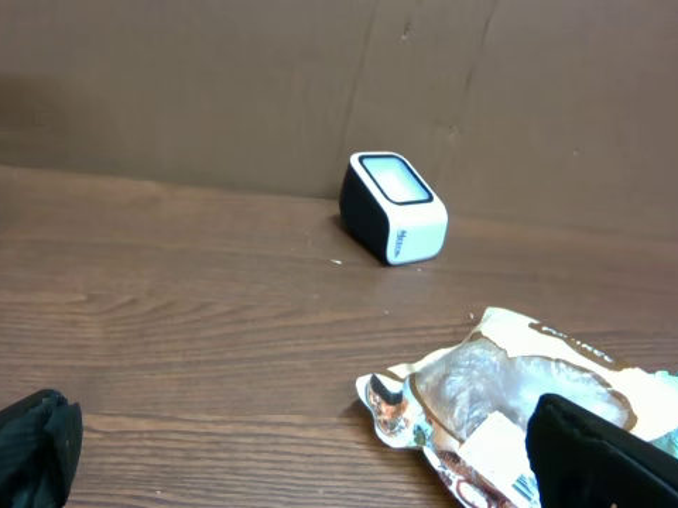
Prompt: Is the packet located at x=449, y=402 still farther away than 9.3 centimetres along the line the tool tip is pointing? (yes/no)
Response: Yes.

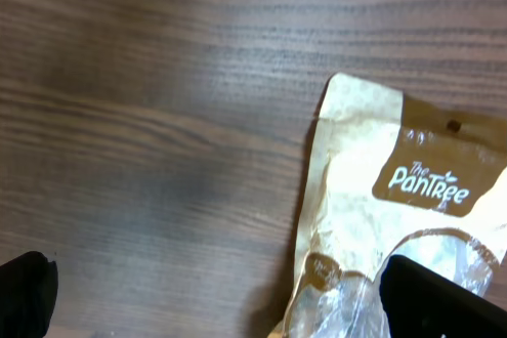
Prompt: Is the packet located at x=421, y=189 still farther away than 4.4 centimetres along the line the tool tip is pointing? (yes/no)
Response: Yes.

